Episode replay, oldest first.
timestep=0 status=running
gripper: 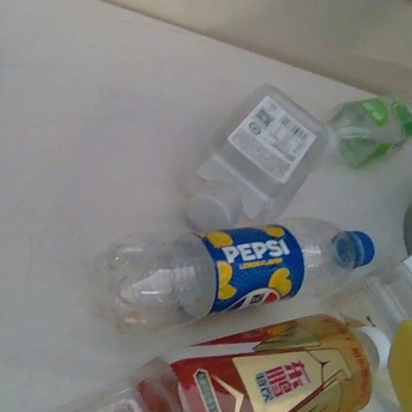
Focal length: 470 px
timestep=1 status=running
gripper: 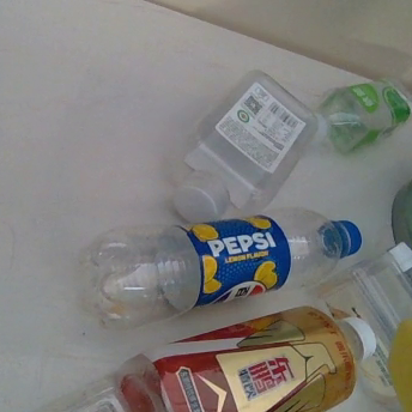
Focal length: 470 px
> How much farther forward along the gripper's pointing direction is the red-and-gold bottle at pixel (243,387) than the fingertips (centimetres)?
11.0cm
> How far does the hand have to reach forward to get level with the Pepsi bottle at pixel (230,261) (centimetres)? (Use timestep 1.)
18.2cm
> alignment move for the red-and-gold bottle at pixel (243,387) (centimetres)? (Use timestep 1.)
right by 5.0cm, down by 14.6cm
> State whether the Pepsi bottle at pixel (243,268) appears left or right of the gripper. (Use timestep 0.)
right
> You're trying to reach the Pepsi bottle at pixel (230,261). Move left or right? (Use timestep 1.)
right
